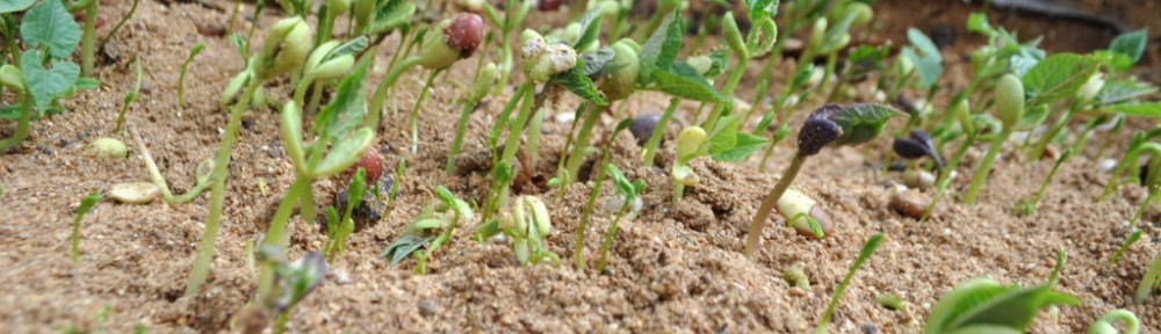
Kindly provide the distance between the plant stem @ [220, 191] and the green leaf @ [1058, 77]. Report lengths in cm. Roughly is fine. 38
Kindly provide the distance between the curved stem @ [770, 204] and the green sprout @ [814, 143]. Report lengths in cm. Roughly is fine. 3
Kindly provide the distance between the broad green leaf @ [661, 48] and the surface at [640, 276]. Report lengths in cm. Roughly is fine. 9
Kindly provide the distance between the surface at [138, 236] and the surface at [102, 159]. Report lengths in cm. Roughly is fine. 6
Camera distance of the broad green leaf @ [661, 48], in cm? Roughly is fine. 51
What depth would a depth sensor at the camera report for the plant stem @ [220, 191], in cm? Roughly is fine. 44
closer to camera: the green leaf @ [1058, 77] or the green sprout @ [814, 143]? green sprout
